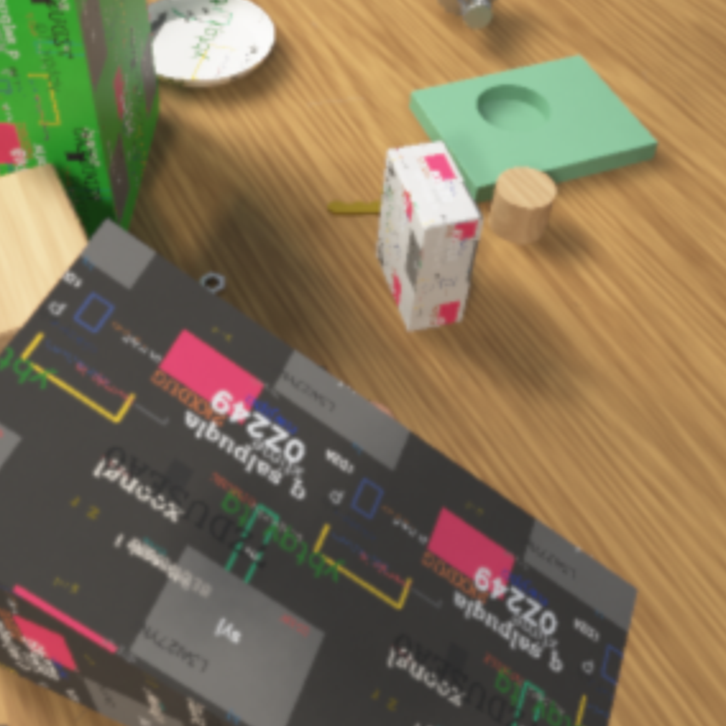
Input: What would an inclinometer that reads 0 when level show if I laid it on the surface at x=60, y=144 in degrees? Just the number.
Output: 90
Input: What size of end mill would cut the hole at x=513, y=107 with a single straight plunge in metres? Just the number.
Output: 0.037
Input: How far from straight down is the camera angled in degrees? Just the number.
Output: 37
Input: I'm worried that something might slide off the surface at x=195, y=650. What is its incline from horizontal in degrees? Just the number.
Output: 27
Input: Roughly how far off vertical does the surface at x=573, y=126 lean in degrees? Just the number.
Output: 90
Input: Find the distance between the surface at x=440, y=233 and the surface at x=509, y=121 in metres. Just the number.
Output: 0.152
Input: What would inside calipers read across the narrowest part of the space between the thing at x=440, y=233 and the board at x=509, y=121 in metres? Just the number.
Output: 0.037
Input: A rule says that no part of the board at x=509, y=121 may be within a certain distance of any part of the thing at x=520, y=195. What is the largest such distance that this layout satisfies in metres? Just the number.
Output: 0.005
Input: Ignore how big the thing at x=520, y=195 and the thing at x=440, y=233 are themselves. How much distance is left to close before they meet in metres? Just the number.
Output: 0.033
